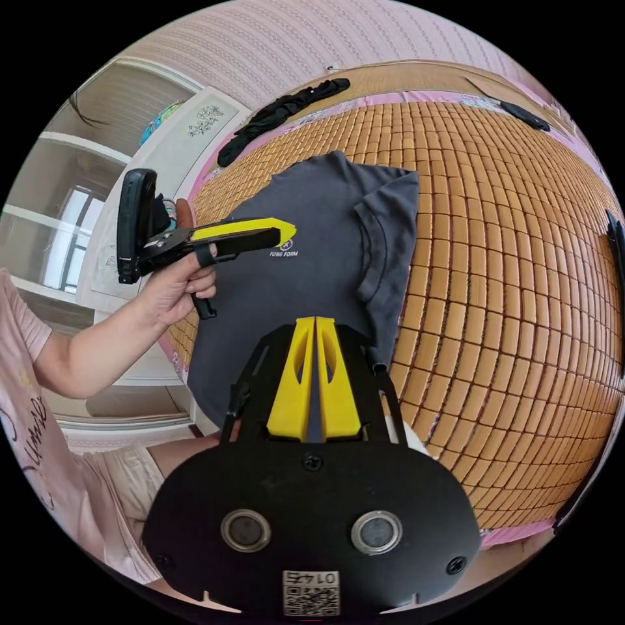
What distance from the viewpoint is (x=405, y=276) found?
17.0 cm

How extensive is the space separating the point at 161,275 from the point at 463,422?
31.8 centimetres

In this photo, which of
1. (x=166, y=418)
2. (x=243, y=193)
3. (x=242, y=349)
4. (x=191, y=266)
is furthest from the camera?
(x=166, y=418)

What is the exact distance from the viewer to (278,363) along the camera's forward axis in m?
0.083

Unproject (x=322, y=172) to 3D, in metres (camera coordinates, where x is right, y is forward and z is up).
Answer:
(0.016, 0.255, 0.251)

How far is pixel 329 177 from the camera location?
0.247m

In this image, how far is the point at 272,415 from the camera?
6.2 cm

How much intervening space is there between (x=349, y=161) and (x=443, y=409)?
0.369 meters

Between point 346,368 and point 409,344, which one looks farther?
point 409,344

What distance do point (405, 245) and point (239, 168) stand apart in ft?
2.058

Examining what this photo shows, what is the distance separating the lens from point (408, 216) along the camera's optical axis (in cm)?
17.0

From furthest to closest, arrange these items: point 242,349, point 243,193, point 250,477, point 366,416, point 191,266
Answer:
point 243,193, point 242,349, point 191,266, point 366,416, point 250,477

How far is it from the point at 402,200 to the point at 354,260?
9.8 centimetres

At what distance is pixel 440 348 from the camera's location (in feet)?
0.467

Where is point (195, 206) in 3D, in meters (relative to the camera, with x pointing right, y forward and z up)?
(-0.545, 0.645, 0.520)

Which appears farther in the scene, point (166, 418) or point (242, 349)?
point (166, 418)

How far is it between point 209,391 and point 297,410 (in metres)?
0.338

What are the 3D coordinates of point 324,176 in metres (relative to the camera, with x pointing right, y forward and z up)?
(0.019, 0.252, 0.238)

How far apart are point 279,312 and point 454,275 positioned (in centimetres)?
21.6

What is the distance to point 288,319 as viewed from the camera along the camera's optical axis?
0.240 meters

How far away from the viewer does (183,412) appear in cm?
123.5

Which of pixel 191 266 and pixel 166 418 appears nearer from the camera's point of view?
pixel 191 266

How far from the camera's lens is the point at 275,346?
92mm
